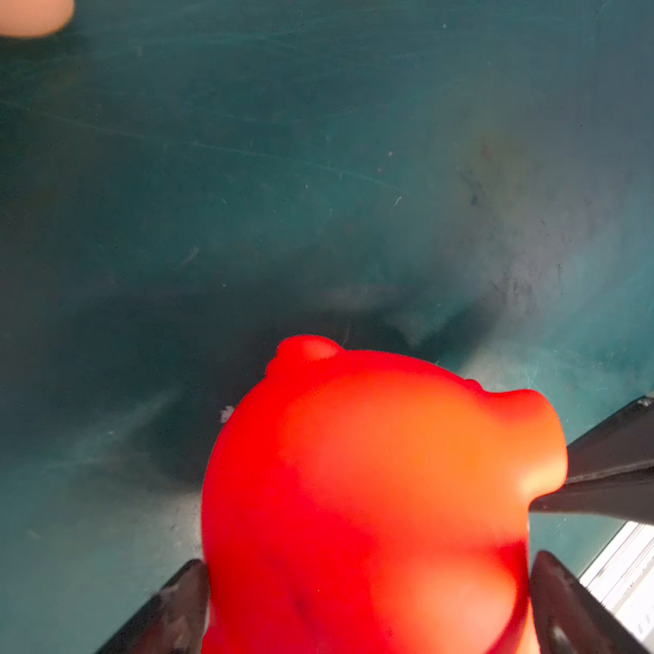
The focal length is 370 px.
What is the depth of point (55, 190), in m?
0.12
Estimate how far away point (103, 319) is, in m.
0.12
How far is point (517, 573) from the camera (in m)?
0.09
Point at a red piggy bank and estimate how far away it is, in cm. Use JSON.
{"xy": [378, 473], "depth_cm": 8.9}
